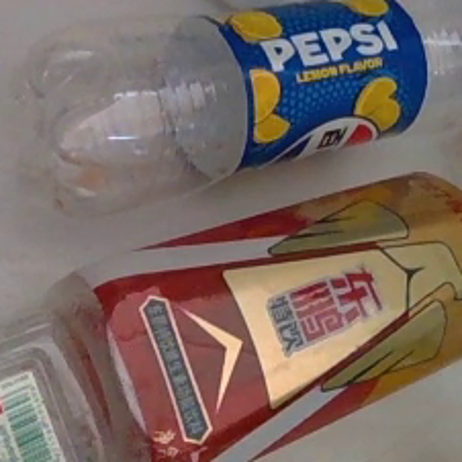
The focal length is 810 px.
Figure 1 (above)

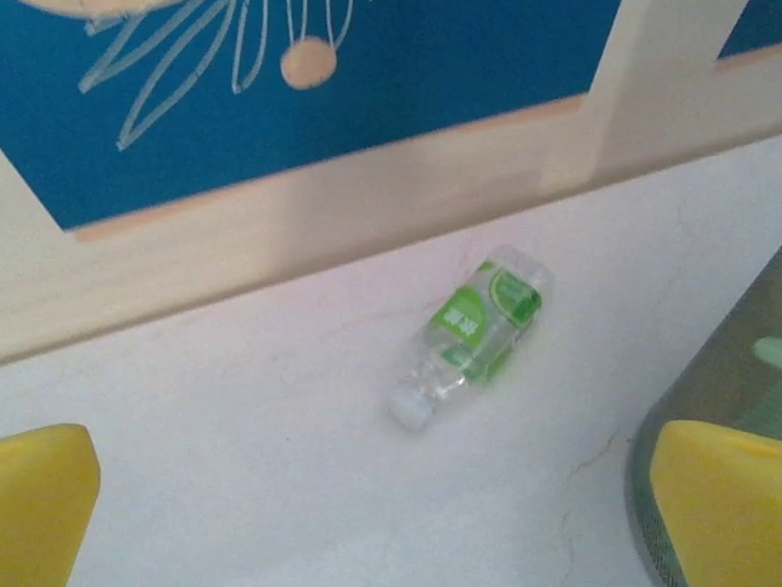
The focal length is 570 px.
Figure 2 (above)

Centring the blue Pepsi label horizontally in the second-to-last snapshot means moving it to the left.
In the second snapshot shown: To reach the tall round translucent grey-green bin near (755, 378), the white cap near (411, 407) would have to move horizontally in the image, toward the right.
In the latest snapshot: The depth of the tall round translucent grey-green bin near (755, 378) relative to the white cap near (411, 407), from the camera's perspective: closer.
